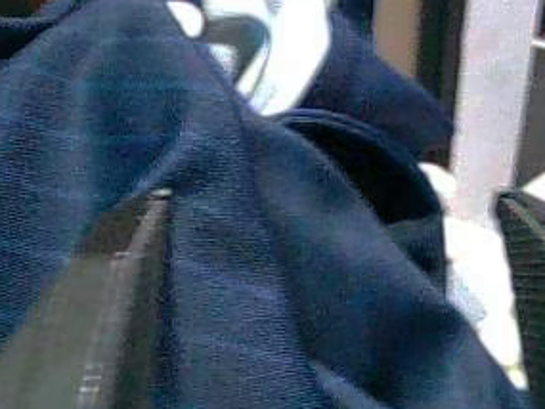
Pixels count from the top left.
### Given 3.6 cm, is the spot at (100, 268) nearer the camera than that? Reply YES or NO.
NO

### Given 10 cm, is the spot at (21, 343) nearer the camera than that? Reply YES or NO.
YES

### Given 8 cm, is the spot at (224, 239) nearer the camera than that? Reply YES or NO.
NO

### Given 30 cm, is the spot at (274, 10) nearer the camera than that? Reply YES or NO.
YES

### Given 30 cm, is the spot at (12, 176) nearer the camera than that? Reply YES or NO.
YES

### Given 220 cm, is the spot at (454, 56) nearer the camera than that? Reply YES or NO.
YES

